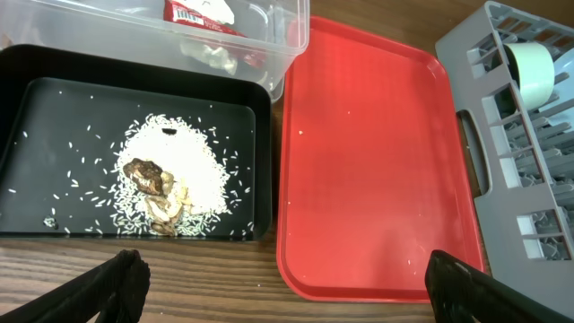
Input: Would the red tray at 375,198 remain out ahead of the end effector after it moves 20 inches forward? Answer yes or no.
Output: No
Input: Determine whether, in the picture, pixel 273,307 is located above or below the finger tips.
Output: Below
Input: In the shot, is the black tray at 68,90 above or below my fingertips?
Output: Above
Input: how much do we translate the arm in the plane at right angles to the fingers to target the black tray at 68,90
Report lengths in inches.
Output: 9.4 inches to the left, 0.2 inches up
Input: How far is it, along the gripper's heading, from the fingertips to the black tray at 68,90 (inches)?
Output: 9.7 inches
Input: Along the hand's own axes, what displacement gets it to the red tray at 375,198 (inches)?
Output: 4.7 inches to the right, 5.7 inches down, 10.3 inches forward
